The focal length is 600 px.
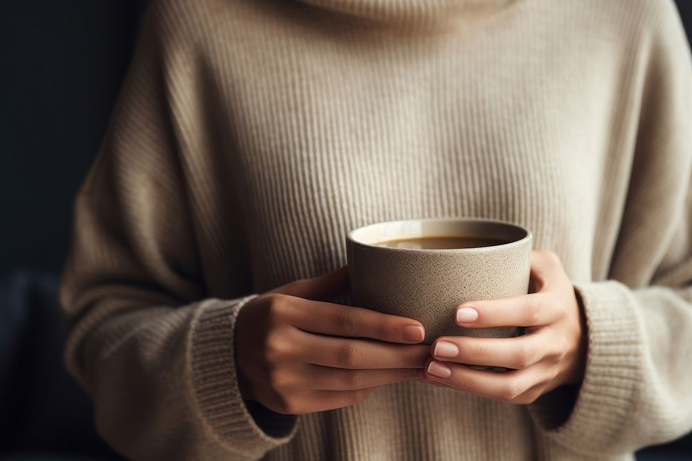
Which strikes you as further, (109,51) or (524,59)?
(109,51)

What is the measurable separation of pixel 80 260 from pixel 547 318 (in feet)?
1.95

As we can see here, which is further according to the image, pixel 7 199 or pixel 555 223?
pixel 7 199

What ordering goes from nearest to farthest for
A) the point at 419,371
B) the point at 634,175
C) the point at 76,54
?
1. the point at 419,371
2. the point at 634,175
3. the point at 76,54

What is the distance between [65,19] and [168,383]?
1801 millimetres

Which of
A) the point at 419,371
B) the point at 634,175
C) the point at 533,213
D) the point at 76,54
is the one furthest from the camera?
the point at 76,54

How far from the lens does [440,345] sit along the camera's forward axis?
431 mm

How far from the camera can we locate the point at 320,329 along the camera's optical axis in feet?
1.61

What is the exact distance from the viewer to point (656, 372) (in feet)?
2.13

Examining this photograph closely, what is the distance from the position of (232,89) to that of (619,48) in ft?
1.52

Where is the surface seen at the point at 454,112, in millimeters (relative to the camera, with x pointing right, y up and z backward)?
(125, 137, -696)

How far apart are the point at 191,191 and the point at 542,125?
0.43 m

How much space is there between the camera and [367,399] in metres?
0.65

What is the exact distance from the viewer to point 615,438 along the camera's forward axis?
2.10ft

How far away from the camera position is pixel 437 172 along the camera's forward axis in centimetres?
68

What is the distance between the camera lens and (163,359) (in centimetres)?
66

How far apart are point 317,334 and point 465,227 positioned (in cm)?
16

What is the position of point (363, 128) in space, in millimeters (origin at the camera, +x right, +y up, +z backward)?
(20, 116, -690)

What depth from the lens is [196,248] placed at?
0.82 metres

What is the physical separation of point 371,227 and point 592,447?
361 mm

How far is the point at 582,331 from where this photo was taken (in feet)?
1.92

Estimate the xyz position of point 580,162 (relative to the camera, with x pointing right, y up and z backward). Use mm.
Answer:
(269, 78, -691)

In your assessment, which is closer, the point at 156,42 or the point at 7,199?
the point at 156,42
